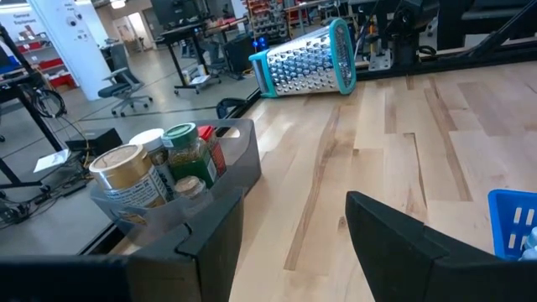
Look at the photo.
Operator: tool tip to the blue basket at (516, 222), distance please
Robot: 0.211 metres
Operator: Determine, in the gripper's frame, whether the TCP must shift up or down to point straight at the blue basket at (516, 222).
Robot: down
